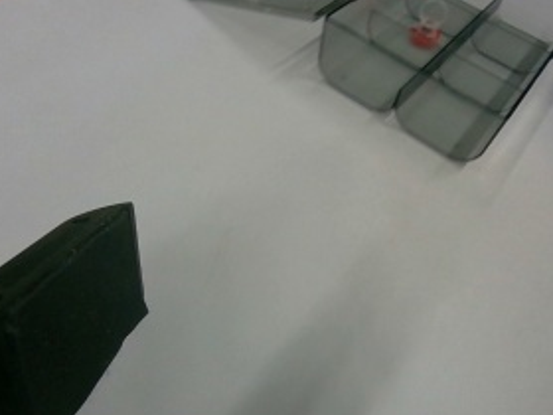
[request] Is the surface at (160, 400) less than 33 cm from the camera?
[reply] Yes
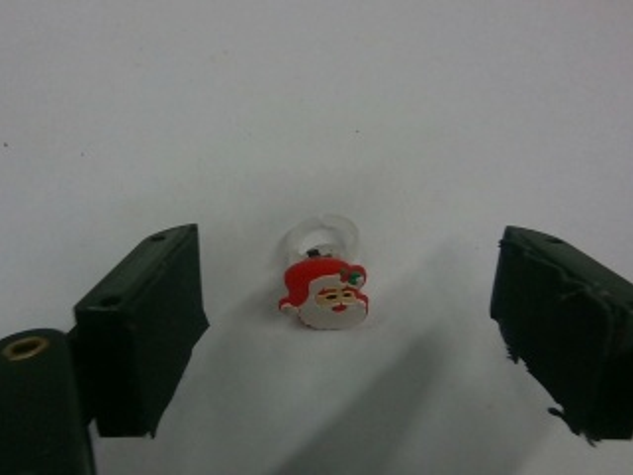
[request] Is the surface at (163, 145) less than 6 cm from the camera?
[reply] No
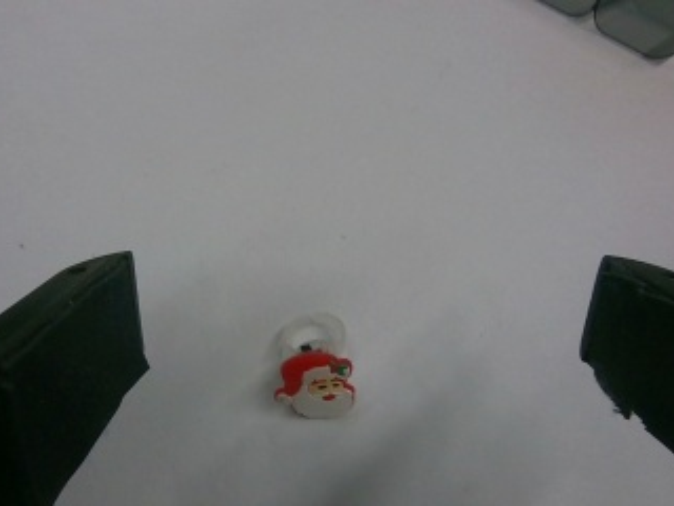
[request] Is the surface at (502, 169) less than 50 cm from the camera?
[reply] Yes
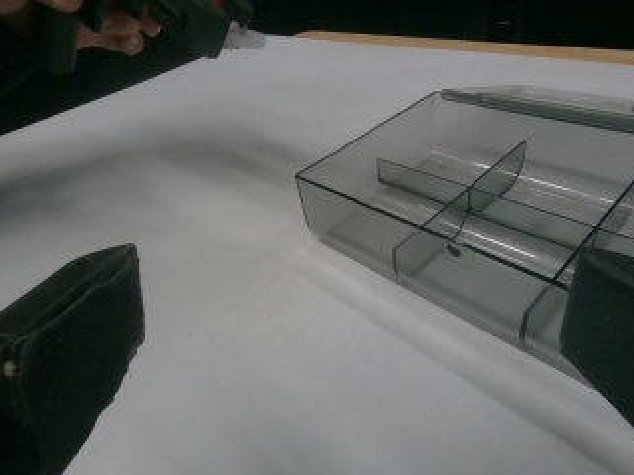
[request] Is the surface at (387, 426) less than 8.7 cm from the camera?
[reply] No
